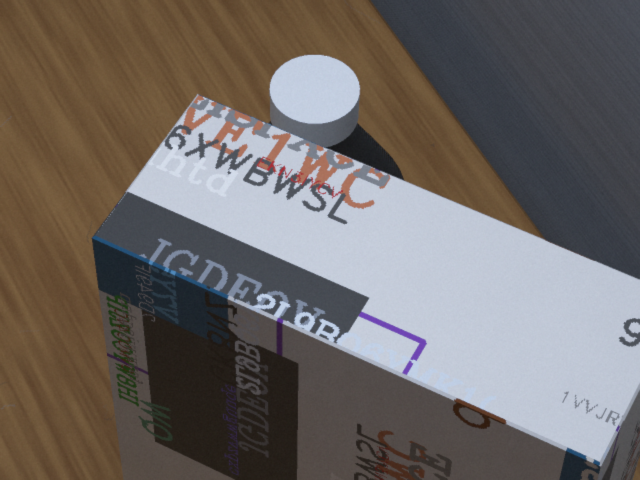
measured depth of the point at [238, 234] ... 59.5 cm.
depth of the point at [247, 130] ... 61.8 cm.
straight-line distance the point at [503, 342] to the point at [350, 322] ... 4.5 cm.
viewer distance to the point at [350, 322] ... 57.7 cm.
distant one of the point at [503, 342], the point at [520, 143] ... The point at [520, 143].
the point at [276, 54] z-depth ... 92.5 cm.
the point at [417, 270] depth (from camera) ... 58.8 cm.
